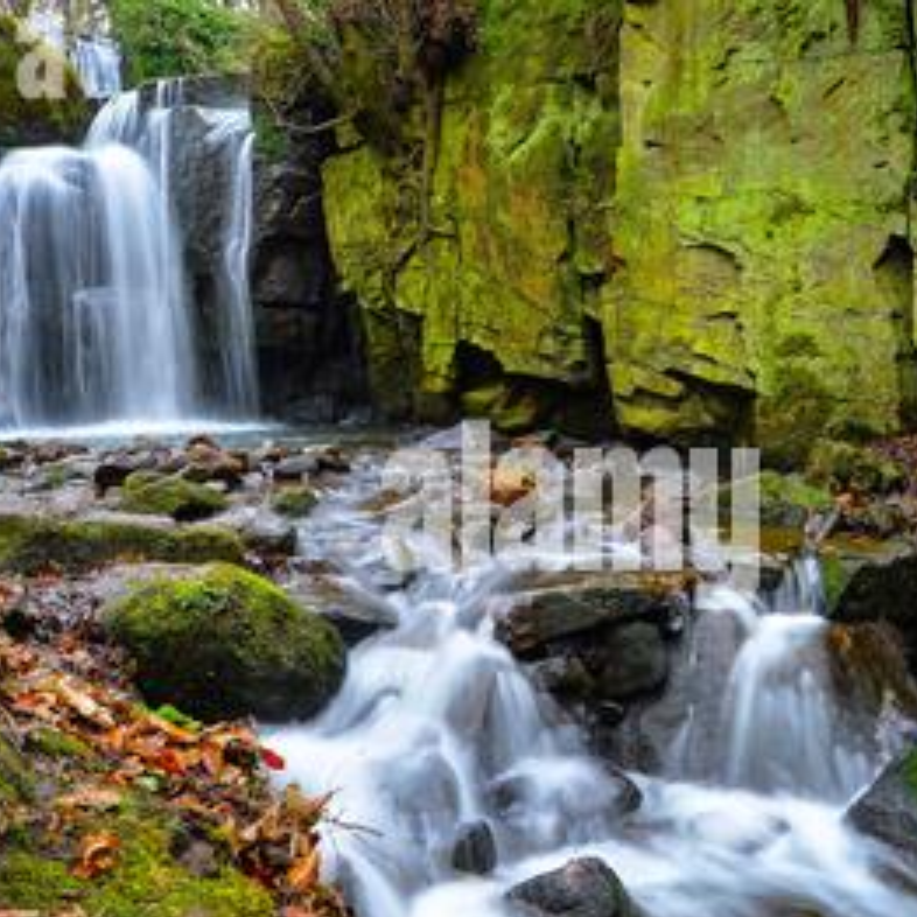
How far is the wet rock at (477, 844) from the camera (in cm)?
613.3
